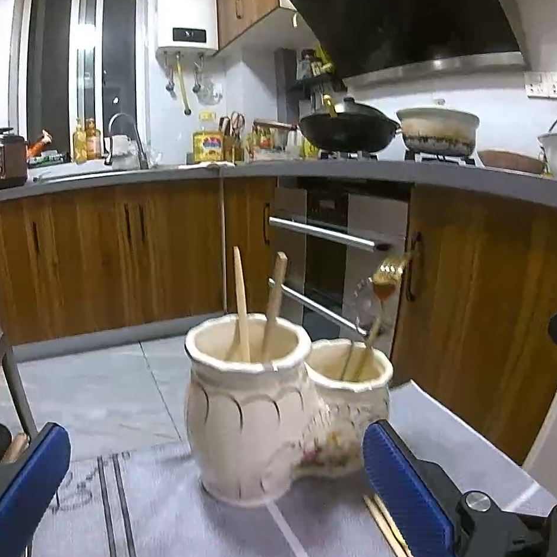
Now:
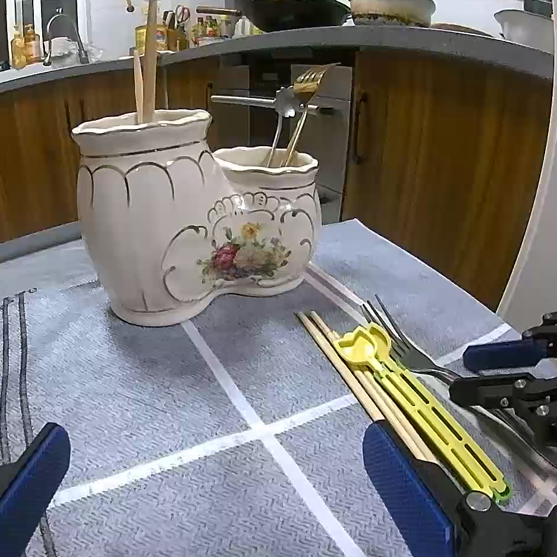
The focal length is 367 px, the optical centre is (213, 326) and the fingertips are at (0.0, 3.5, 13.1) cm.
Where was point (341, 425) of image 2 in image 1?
out of view
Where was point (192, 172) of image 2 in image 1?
[295, 402]
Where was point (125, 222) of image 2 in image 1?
[236, 442]
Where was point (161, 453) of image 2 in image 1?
out of view
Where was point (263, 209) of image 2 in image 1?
[346, 419]
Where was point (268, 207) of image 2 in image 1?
[350, 416]
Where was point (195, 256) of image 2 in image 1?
[288, 462]
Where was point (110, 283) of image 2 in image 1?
[211, 476]
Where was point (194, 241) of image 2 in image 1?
[290, 454]
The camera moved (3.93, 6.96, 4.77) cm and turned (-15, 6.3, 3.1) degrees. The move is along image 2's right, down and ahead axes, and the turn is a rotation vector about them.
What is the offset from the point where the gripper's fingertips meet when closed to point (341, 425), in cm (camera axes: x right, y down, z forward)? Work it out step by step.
In image 1: out of view, so can't triangulate
Depth ≈ 17.8 cm
Right of the camera ≈ 6.7 cm
Down from the camera ≈ 5.2 cm
Offset = (right, down, depth) - fingertips = (6.7, 5.2, 17.8) - (0.0, 3.5, 13.1) = (6.7, 1.7, 4.7) cm
Would the fingertips close on that exact spot? no
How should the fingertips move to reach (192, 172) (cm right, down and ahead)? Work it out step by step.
In image 1: (295, 402)
Lens distortion: too large to triangulate
Depth ≈ 19.0 cm
Right of the camera ≈ -1.2 cm
Down from the camera ≈ -8.5 cm
Offset = (right, down, depth) - fingertips = (-1.2, -8.5, 19.0) - (0.0, 3.5, 13.1) = (-1.2, -12.0, 5.9) cm
Would the fingertips close on that exact spot? no
